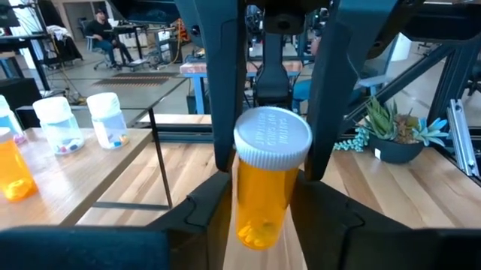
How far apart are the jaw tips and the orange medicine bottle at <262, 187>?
2.1 cm
